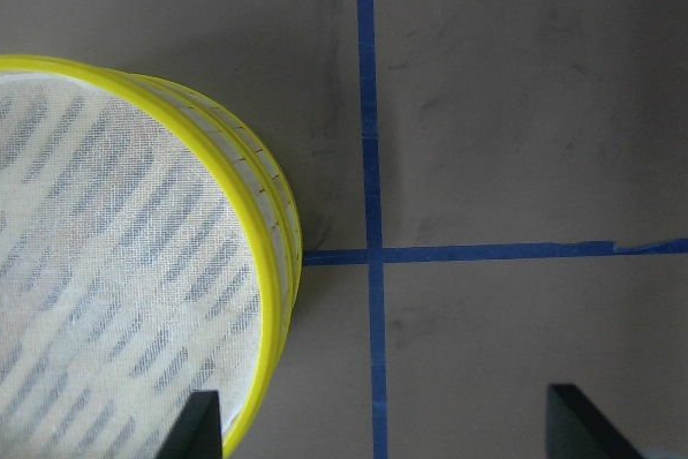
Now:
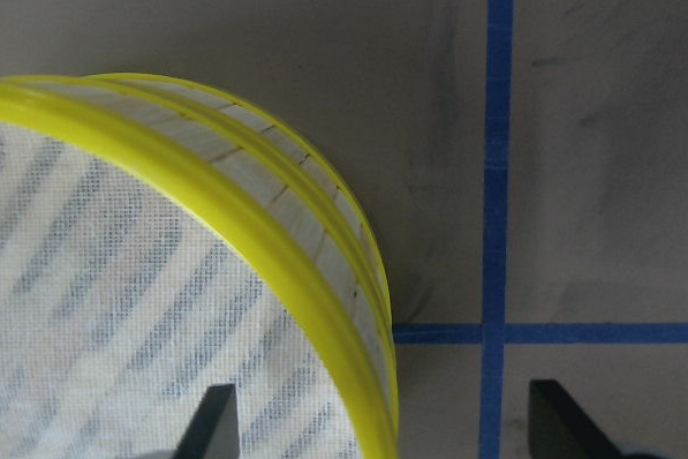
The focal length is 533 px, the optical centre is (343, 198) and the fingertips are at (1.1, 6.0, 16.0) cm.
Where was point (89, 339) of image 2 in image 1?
[95, 225]
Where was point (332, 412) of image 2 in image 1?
[247, 267]
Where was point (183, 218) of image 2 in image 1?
[156, 145]
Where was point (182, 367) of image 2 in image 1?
[154, 242]
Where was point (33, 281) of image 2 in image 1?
[61, 188]
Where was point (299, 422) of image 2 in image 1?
[227, 276]
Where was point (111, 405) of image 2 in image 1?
[107, 269]
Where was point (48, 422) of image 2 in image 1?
[66, 282]
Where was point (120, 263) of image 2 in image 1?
[116, 175]
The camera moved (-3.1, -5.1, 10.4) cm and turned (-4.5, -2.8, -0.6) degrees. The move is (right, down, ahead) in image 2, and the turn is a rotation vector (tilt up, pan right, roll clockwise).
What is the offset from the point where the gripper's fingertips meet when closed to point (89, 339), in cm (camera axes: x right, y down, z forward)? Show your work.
Same point in image 1: (95, 225)
Lens distortion: small
With the camera's turn undone = (95, 225) rotated by (4.5, 2.8, 0.6) degrees = (126, 181)
Shift in y = 181 - 339 = -158 px
Pixels from centre = 181 - 198 = -17 px
Depth = (focal length * move down - pixels from centre * move ahead) / shift = (533 * (-5.1) - (-17) * 10.4) / (-158) = (-2718.3 - (-176.8)) / (-158) = -2541.5 / (-158) = 16.1 cm
Right of the camera = (x - centre x) * depth / focal length = (89 - 343) * 16.1 / 533 = -7.7 cm
Down from the camera = (y - centre y) * depth / focal length = (339 - 198) * 16.1 / 533 = 4.3 cm
From the fingertips = (right, down, depth) - fingertips = (-7.7, 4.3, 16.1) - (1.1, 6.0, 16.0) = (-8.8, -1.7, 0.1) cm
Between the fingers? no
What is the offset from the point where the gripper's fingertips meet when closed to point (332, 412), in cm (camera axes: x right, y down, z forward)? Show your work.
Same point in image 1: (247, 267)
Lens distortion: small
With the camera's turn undone = (247, 267) rotated by (4.5, 2.8, 0.6) degrees = (274, 224)
Shift in y = 224 - 412 = -188 px
Pixels from centre = 224 - 198 = 26 px
Depth = (focal length * move down - pixels from centre * move ahead) / shift = (533 * (-5.1) - 26 * 10.4) / (-188) = (-2718.3 - 270.4) / (-188) = -2988.7 / (-188) = 15.9 cm
Right of the camera = (x - centre x) * depth / focal length = (332 - 343) * 15.9 / 533 = -0.3 cm
Down from the camera = (y - centre y) * depth / focal length = (412 - 198) * 15.9 / 533 = 6.4 cm
From the fingertips = (right, down, depth) - fingertips = (-0.3, 6.4, 15.9) - (1.1, 6.0, 16.0) = (-1.4, 0.4, -0.1) cm
Between the fingers? yes
